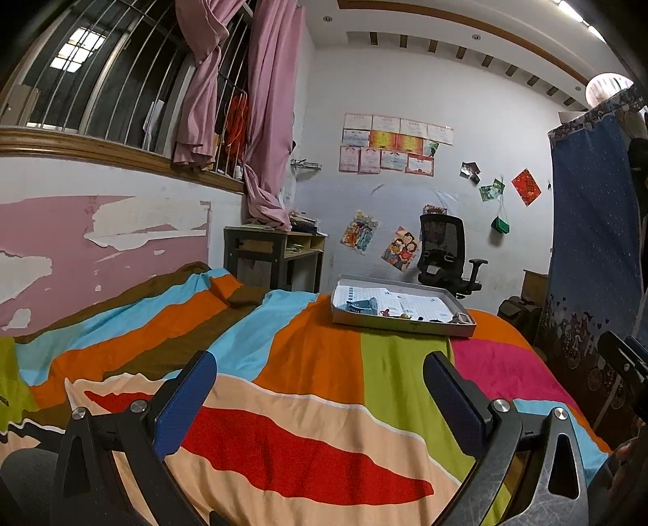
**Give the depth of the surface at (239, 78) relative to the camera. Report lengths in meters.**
That's 1.142 meters.

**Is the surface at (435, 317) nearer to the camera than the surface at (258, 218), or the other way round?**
The surface at (435, 317) is the nearer one.

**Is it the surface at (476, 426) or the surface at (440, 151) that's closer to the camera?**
The surface at (476, 426), it seems.

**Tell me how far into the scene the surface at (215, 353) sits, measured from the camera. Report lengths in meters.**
I'd say 0.531 meters.

